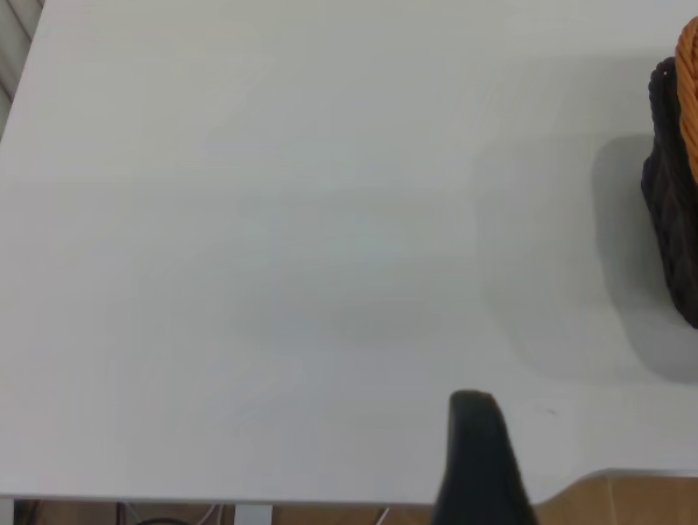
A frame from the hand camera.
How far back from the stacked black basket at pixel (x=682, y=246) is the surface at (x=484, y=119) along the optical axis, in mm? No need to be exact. 130
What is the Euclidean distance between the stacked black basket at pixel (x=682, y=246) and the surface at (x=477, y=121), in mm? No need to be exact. 198
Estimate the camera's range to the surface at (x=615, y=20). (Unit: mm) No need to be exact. 633
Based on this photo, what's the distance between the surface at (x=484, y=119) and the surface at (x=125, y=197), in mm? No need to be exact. 290
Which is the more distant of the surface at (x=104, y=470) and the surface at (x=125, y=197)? surface at (x=125, y=197)
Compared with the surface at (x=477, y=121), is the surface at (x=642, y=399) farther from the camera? nope
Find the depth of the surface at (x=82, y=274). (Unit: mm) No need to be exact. 521
